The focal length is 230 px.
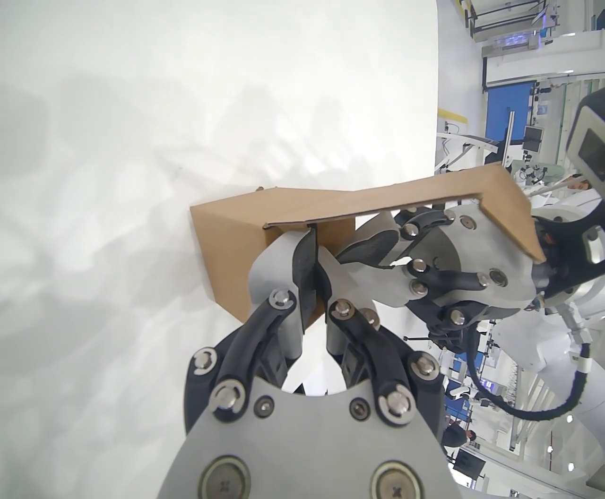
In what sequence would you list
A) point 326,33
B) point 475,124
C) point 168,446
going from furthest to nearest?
point 475,124 → point 326,33 → point 168,446

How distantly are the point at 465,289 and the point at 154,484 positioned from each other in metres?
0.27

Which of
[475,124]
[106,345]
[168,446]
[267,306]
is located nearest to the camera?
[267,306]

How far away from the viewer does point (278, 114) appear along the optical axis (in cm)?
20.0

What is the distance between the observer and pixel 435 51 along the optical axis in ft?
1.55

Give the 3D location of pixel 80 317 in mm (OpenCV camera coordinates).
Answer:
(-129, 38, 120)

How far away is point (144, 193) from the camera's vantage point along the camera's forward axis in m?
0.13

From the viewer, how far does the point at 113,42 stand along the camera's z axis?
0.355ft

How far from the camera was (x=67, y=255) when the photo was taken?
11.2cm

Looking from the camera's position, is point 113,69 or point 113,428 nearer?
point 113,69

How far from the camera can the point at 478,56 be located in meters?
3.79

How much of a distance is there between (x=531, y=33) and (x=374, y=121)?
216.25 inches

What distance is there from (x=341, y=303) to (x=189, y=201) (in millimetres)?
129

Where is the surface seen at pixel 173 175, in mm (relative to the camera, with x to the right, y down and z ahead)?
(-88, -48, 144)

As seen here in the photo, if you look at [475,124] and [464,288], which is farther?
[475,124]

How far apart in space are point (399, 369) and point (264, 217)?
89mm

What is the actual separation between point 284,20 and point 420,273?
0.776ft

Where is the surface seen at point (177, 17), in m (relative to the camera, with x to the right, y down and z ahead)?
(-0.082, -0.144, 0.128)

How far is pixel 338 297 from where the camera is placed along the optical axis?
0.310 feet

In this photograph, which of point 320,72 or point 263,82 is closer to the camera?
point 263,82

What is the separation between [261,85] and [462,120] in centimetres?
436.8

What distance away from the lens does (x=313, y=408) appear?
0.187ft

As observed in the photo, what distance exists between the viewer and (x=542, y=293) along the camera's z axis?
0.457ft
